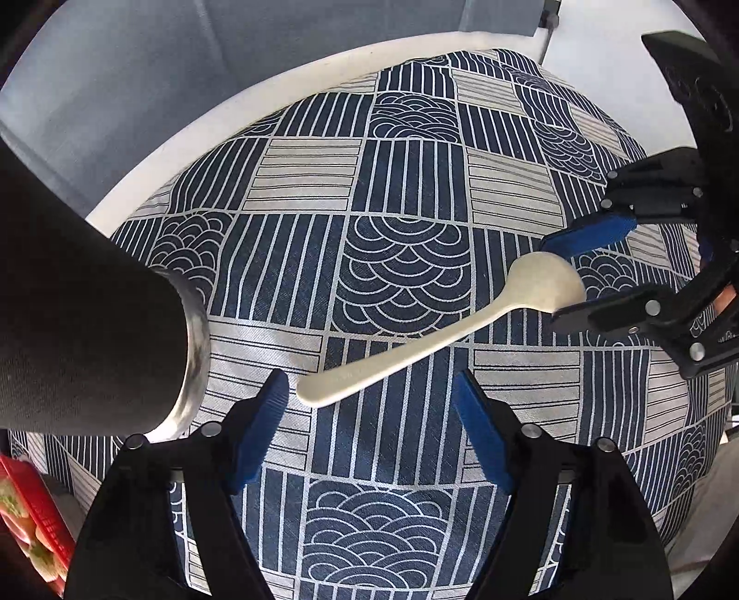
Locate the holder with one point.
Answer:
(93, 300)

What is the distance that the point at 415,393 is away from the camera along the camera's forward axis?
0.437 ft

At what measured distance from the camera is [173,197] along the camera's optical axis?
180mm

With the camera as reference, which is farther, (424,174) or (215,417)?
(424,174)

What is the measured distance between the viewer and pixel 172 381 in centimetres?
11.8

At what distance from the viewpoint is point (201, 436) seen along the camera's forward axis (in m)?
0.069

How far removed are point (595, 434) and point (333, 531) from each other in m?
0.160

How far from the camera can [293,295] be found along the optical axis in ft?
0.497

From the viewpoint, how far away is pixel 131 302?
93mm

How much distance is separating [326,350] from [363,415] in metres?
0.037

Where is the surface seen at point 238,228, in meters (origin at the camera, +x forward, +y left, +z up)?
(0.168, 0.085, 0.047)

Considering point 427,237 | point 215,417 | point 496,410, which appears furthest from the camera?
point 427,237

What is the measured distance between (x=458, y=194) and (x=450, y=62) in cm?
21.0

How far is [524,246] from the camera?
0.158 m

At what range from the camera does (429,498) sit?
114mm

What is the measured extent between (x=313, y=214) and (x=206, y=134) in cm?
17.0

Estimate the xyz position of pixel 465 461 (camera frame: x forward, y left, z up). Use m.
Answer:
(0.120, -0.049, -0.081)

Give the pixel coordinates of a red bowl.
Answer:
(33, 522)

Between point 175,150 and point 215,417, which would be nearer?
point 215,417
